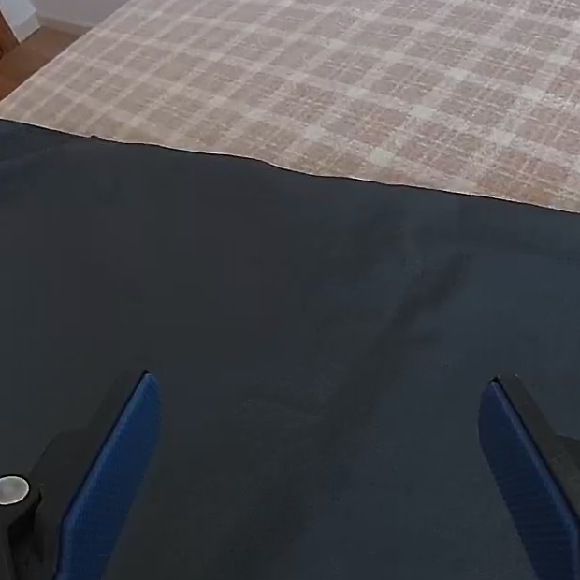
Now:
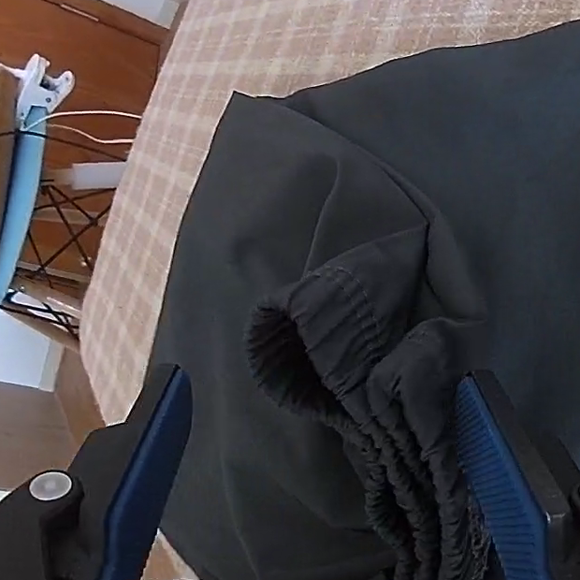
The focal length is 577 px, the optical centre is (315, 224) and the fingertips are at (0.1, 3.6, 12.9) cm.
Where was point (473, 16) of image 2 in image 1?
[290, 153]
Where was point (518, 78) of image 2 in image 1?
[295, 194]
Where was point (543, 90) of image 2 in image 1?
[311, 208]
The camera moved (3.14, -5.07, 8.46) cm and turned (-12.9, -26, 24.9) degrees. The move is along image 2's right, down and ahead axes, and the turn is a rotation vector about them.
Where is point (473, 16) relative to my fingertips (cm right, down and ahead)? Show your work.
Same point in image 1: (290, 153)
Lens distortion: too large to triangulate
Depth by eye ≈ 19.8 cm
Right of the camera ≈ 5.9 cm
Down from the camera ≈ -7.7 cm
Offset = (right, down, depth) - fingertips = (5.9, -7.7, 19.8) - (0.1, 3.6, 12.9) = (5.8, -11.3, 6.9) cm
Between the fingers? no
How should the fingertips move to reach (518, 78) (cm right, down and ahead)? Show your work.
Same point in image 1: (295, 194)
Lens distortion: too large to triangulate
Depth by eye ≈ 16.2 cm
Right of the camera ≈ 6.1 cm
Down from the camera ≈ -4.4 cm
Offset = (right, down, depth) - fingertips = (6.1, -4.4, 16.2) - (0.1, 3.6, 12.9) = (6.0, -8.0, 3.3) cm
Between the fingers? no
